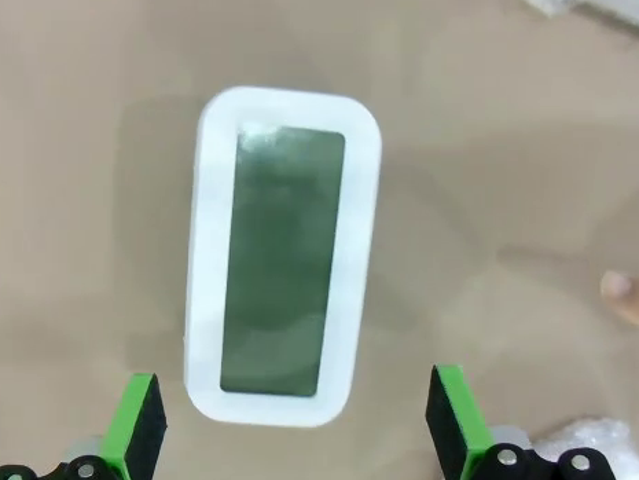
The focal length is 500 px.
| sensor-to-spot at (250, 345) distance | 0.196 m |
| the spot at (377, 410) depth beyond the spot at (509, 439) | 0.156 m |
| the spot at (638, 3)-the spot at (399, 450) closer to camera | the spot at (638, 3) |
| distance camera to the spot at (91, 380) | 0.237 m |
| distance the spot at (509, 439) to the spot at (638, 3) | 0.230 m |
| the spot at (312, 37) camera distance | 0.222 m |
